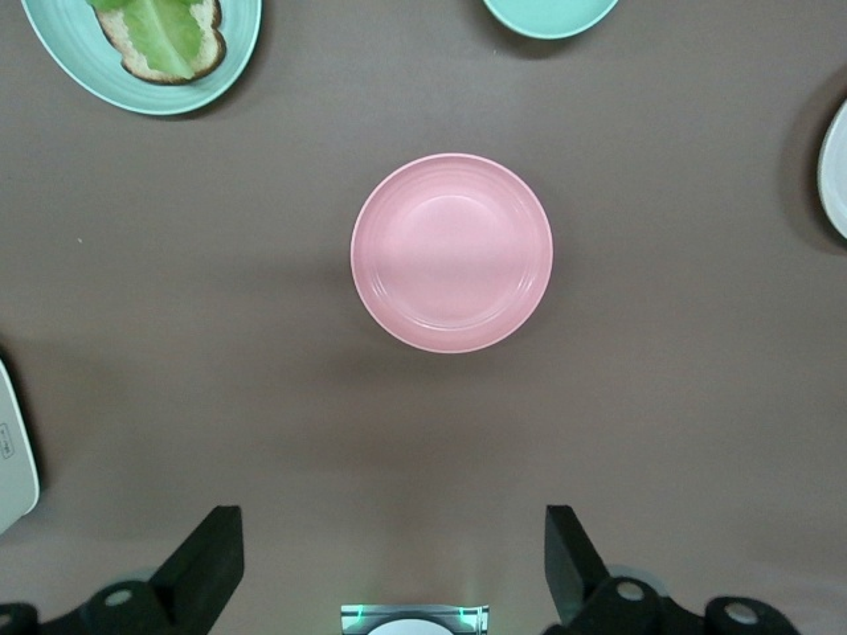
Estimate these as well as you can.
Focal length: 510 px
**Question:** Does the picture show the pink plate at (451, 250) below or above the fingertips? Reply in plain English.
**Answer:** The pink plate at (451, 250) appears above the fingertips in the picture.

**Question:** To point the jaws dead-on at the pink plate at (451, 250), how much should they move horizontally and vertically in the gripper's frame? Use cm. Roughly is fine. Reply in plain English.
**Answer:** 3 cm to the right and 10 cm up to line up with the pink plate at (451, 250).

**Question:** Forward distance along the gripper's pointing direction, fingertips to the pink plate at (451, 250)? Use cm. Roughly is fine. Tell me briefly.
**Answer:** Something like 37 cm.

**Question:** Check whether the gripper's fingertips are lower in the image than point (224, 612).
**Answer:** No.

